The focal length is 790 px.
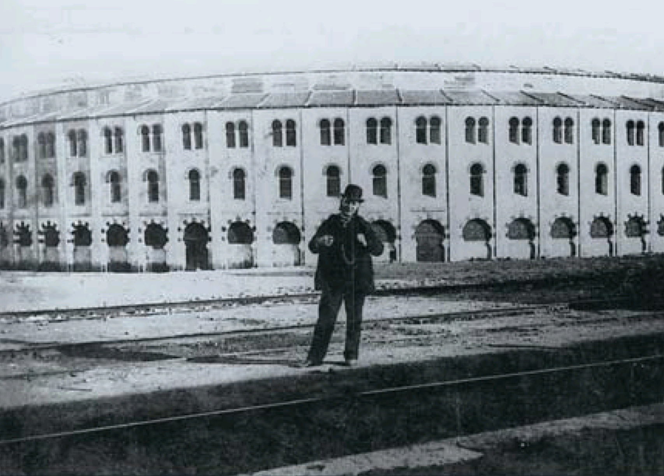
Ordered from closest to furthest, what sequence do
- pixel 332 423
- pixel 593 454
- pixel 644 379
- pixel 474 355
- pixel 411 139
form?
1. pixel 593 454
2. pixel 332 423
3. pixel 644 379
4. pixel 474 355
5. pixel 411 139

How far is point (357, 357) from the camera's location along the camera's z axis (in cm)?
1026

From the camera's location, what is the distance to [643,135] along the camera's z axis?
150 feet

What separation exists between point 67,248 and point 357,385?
37228 mm

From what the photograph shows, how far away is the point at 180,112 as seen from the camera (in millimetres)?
41031

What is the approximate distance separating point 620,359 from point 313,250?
4.25 meters

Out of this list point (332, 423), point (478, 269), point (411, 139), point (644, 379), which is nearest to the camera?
point (332, 423)

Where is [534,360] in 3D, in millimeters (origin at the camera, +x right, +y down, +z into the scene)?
(2629, 1596, 10312)

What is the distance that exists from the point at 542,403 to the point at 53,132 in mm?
40927

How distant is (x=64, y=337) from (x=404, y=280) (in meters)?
16.2

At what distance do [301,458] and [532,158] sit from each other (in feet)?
126

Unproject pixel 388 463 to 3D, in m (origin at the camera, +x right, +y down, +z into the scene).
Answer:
(0.42, 1.67, 5.89)

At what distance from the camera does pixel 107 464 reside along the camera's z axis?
5.89 m

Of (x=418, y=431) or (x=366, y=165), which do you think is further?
(x=366, y=165)

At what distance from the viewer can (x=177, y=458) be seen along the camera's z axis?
6.00 m

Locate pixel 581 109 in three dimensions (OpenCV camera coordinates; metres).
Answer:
(13.54, -7.01, 43.09)

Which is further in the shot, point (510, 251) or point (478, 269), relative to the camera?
point (510, 251)

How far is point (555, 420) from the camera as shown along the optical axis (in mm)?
7082

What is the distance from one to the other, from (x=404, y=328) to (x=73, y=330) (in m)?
6.24

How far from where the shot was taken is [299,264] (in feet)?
134

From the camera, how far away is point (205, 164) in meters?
41.0

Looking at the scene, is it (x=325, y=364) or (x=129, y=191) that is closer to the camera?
(x=325, y=364)

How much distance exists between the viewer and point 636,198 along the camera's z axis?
45094 millimetres
